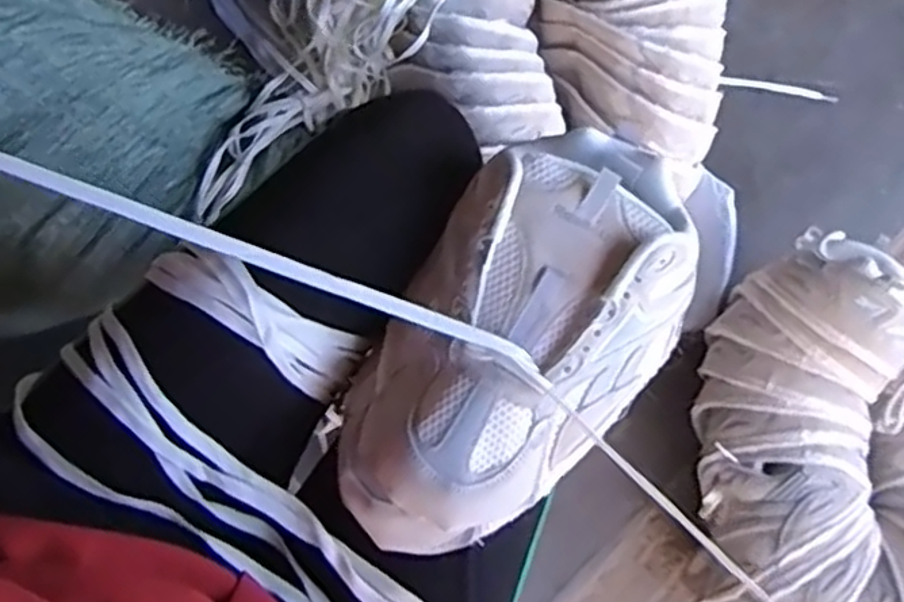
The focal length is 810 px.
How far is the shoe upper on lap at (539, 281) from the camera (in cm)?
42.6
